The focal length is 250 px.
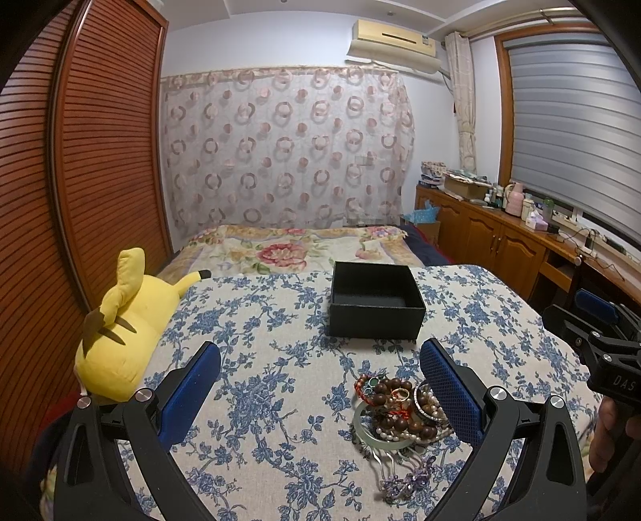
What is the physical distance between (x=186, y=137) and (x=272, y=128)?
77.9cm

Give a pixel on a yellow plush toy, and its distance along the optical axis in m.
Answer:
(123, 341), 0.407 m

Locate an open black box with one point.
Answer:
(376,304)

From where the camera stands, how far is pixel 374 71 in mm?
1656

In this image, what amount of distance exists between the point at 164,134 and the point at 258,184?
105.6 cm

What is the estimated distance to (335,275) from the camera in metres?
0.399

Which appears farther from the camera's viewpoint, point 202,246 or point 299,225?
point 299,225

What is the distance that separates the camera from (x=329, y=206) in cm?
222.9

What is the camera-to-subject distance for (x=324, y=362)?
29.7 cm

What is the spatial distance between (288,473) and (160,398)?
0.579 ft

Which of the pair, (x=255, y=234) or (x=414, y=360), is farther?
(x=255, y=234)

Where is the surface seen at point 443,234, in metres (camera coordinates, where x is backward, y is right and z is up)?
(-1.914, 1.057, 0.327)

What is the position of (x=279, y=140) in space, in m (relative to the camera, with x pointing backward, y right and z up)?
(-1.890, -0.347, 1.140)

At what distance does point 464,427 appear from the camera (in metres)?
0.061

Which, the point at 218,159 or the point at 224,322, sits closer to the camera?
the point at 224,322

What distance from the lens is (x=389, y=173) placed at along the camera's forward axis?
2127mm

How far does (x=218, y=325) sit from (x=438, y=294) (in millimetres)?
394

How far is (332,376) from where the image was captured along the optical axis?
0.276 meters

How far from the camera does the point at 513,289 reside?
1.183 metres
